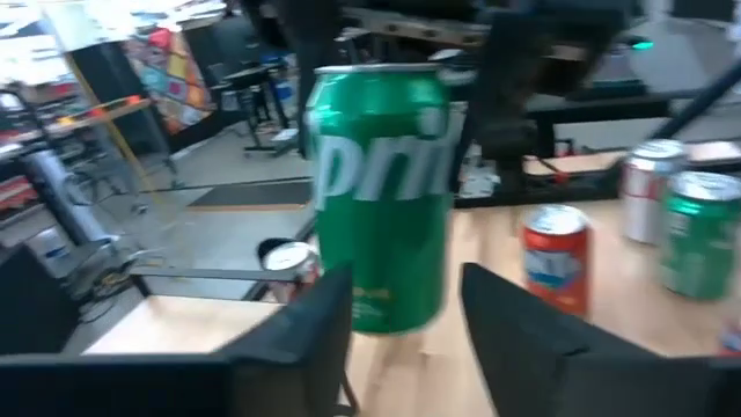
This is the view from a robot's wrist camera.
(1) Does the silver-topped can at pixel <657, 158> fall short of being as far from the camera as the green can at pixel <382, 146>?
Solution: no
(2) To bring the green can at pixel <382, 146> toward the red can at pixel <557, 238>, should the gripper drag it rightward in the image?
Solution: yes
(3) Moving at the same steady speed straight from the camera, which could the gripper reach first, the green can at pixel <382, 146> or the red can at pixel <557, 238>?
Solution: the green can
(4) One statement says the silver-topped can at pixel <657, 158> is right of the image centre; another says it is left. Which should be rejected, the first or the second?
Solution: the second
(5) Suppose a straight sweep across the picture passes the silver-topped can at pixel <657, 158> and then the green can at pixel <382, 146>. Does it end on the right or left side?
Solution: left
